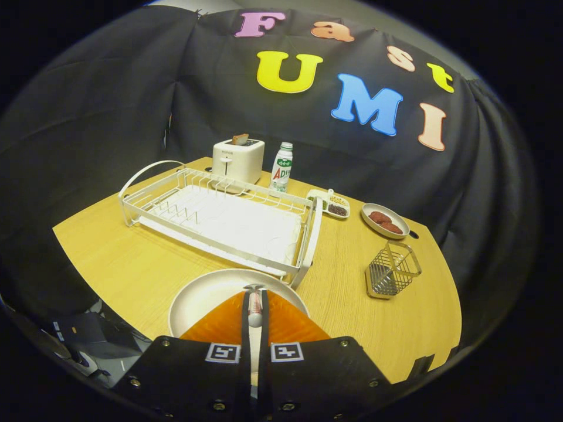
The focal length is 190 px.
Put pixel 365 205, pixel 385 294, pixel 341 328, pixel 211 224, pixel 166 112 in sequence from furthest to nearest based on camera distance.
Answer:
1. pixel 166 112
2. pixel 365 205
3. pixel 211 224
4. pixel 385 294
5. pixel 341 328

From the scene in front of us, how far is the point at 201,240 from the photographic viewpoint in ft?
0.944

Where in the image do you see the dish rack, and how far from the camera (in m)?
(221, 220), 0.444 m

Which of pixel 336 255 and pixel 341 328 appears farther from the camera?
pixel 336 255

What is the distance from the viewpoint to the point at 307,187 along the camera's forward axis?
2.527ft

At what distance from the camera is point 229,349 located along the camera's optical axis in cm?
5.9

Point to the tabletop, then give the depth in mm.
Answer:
(125, 264), 270 mm

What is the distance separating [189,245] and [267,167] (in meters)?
0.723

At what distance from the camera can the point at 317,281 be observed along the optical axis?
0.343 meters

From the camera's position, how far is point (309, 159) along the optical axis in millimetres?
929

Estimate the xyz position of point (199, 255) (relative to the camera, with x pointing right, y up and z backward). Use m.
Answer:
(-0.159, -0.100, -0.343)

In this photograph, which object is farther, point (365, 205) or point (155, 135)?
point (155, 135)

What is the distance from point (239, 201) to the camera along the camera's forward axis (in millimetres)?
522

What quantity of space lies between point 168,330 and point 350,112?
1.073m

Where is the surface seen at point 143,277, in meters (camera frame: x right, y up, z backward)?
(-0.243, -0.136, -0.259)

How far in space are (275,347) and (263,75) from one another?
1.099m

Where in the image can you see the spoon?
(254, 305)

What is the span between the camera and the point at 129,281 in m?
0.239

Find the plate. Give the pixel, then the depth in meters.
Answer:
[198, 299], 0.233 meters

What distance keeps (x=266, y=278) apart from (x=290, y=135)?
2.700ft

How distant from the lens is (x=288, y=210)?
53.3cm
